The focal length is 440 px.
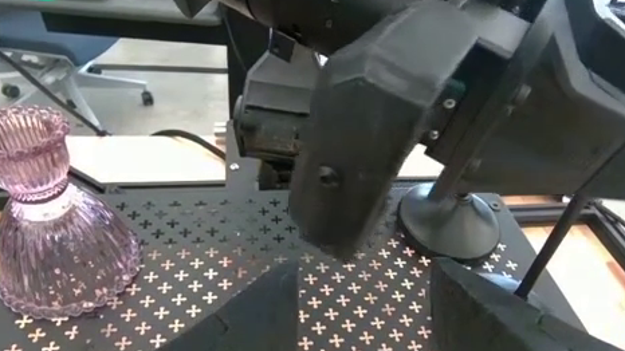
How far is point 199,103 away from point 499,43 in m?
2.141

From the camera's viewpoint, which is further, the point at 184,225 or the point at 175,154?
the point at 175,154

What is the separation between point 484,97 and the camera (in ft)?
0.357

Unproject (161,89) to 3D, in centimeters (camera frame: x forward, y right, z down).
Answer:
(220.8, -74.7, -42.6)

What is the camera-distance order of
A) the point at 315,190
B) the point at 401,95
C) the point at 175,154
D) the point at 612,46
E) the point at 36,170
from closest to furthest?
the point at 401,95 < the point at 315,190 < the point at 612,46 < the point at 36,170 < the point at 175,154

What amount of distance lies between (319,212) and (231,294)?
15.3 cm

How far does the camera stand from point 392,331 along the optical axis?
222 millimetres

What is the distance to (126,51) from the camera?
247.2cm

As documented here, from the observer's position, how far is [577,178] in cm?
12.4

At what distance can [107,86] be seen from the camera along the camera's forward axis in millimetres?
2057

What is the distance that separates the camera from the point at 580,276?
439 millimetres

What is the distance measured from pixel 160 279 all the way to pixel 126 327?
3.1 centimetres

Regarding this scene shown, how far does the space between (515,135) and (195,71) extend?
2413 mm

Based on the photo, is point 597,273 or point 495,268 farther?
point 597,273

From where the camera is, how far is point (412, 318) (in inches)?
9.03

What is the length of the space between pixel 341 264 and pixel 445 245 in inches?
2.60

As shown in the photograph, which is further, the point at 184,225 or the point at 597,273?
the point at 597,273

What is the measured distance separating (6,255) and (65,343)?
50mm

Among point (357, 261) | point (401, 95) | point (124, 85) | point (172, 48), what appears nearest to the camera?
point (401, 95)

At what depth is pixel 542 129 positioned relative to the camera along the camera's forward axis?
0.118 meters

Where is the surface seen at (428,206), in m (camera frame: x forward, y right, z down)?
(0.281, 0.076, 0.021)

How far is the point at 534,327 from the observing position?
0.217ft

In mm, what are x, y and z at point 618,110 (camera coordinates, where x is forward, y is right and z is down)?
(110, 80, -17)
